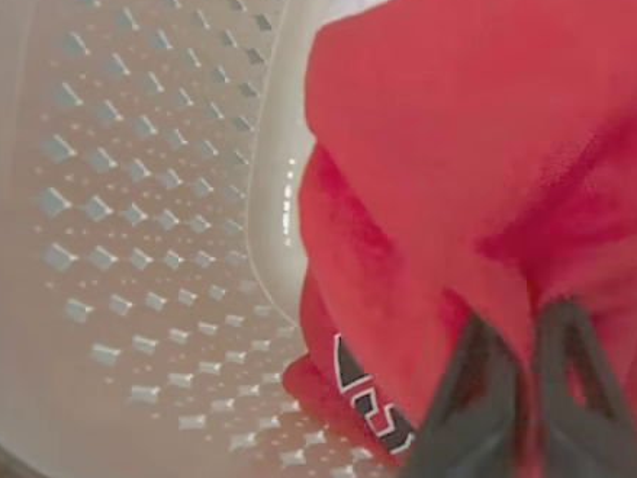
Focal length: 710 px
Operator: is point column 225, row 307 closer than 20 centimetres to the camera
Reply YES or NO.
Robot: NO
Operator: How much farther from the viewer is point column 256, row 207 than point column 89, row 327 in cm? Spell it out.
Robot: seven centimetres
Operator: Checking: how far is point column 158, row 153 from point column 21, row 151 in cm? Spell it out.
Robot: four centimetres
